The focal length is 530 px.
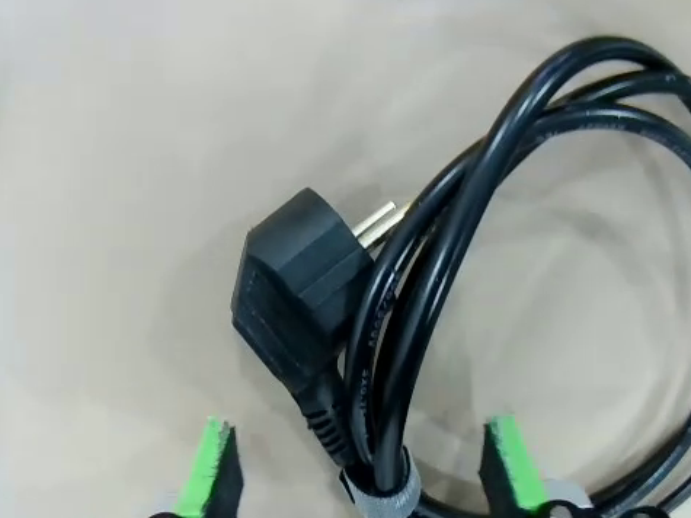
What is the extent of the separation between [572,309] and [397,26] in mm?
99

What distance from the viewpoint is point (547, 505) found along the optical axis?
9.7cm

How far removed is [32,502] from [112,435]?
1.88 inches

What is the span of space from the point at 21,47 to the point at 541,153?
16.4 centimetres

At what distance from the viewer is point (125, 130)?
141 millimetres

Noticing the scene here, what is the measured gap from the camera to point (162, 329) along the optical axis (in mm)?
147

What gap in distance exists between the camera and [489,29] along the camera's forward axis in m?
0.143

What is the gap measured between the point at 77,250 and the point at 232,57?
71 mm

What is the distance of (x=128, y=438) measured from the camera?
14.9 centimetres

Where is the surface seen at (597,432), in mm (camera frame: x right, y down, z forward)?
(85, 57, 157)

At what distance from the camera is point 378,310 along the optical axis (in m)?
0.119

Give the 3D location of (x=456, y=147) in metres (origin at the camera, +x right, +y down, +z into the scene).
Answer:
(0.031, -0.032, 0.146)

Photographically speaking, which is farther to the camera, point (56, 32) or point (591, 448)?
point (591, 448)

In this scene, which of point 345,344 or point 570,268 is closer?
point 345,344

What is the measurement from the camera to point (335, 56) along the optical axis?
142mm

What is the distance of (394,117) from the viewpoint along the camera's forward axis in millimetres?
144

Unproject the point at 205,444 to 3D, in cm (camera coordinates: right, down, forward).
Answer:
(-3.6, 4.7, 12.6)

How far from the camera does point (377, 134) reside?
0.474ft

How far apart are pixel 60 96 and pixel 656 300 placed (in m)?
0.199

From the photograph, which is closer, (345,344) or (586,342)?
(345,344)

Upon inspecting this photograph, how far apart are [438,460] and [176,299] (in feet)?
0.306
